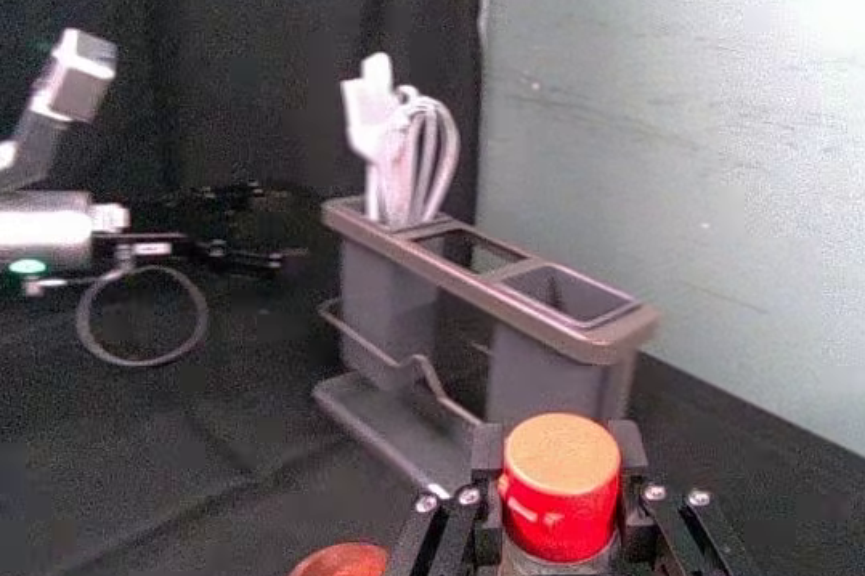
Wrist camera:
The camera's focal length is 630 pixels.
Depth of the red cap at x=560, y=488 from the viewer? Give it in centimeters. No need to be exact.
12 centimeters.
